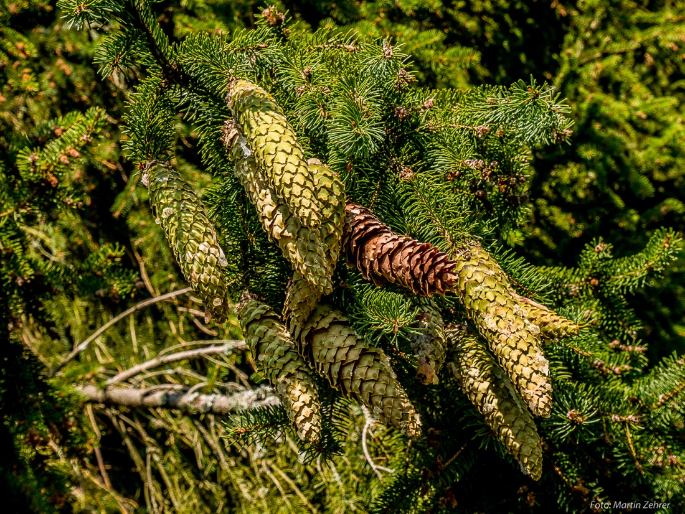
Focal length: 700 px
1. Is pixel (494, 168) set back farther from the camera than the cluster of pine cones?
Yes.
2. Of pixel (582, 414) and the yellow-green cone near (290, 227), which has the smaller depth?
The yellow-green cone near (290, 227).
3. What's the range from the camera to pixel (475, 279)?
461 mm.
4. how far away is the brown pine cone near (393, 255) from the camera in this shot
479 mm.
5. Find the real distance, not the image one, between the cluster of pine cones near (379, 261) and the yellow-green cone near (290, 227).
68 mm.
